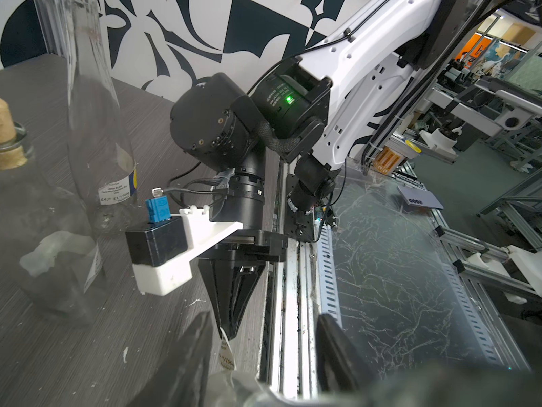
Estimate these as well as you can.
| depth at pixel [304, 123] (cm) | 24 |
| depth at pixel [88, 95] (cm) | 22 |
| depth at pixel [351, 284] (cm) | 48 |
